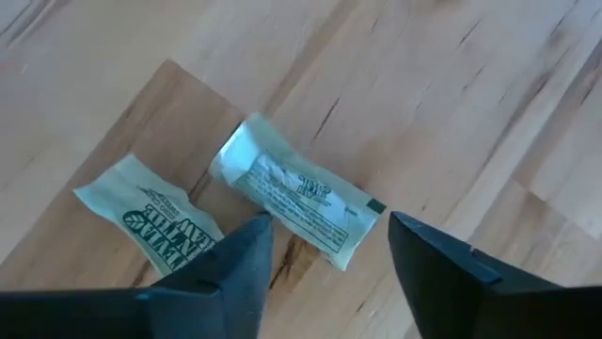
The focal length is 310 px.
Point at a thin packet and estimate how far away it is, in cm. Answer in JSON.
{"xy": [321, 206], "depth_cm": 10.6}
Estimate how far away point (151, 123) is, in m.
0.11
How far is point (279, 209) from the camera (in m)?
0.10
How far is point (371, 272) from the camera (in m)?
0.11
